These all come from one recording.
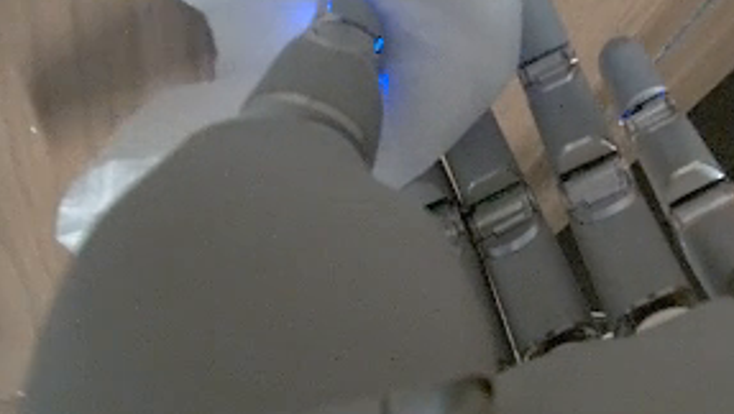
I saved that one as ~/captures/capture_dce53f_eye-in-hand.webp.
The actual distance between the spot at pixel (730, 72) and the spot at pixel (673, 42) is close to 29.6 cm.
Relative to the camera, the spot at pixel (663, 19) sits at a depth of 33.8 cm.
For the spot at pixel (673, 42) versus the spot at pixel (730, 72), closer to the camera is the spot at pixel (673, 42).
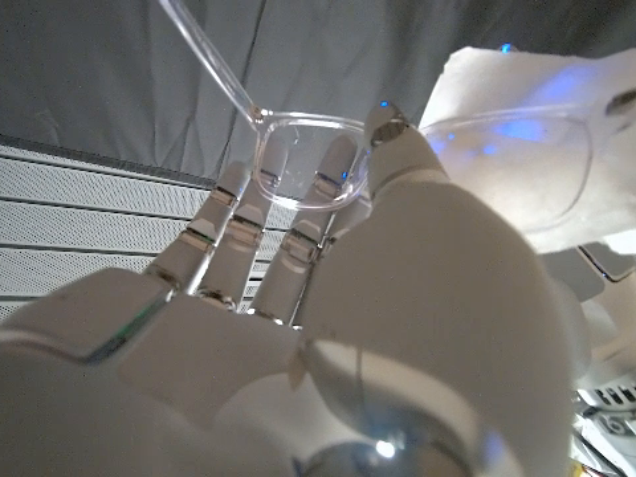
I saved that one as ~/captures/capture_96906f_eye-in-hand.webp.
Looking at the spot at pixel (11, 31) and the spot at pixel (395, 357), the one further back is the spot at pixel (11, 31).
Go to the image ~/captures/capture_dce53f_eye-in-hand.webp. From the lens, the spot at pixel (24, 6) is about 14.1 cm away.
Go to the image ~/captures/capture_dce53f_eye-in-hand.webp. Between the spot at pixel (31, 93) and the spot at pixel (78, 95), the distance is 1.0 cm.
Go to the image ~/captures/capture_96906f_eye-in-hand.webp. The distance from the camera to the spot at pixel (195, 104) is 59.9 cm.
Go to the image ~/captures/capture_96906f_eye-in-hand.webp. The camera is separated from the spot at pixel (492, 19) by 57.5 cm.
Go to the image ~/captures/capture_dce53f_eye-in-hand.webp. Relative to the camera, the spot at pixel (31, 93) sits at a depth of 16.1 cm.
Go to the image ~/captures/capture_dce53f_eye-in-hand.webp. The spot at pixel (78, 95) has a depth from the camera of 16.9 cm.
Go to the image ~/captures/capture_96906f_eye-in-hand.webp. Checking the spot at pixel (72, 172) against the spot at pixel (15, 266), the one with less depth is the spot at pixel (15, 266).
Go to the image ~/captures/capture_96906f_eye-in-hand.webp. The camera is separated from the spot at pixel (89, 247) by 118.4 cm.
